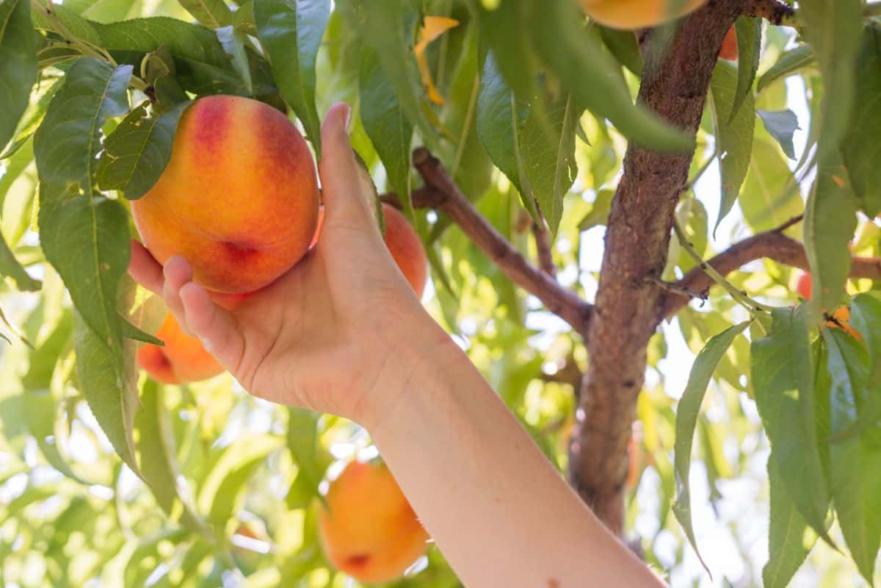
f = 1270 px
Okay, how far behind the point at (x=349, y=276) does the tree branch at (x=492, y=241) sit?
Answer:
approximately 178 mm
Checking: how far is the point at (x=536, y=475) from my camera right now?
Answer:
approximately 564 mm
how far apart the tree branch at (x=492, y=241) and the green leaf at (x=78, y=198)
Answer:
approximately 326 mm
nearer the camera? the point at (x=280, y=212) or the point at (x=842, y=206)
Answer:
the point at (x=842, y=206)
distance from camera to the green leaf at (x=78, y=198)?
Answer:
approximately 484 mm
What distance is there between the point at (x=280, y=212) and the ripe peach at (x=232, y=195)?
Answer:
approximately 24 mm
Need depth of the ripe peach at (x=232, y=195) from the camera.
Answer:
approximately 547 mm
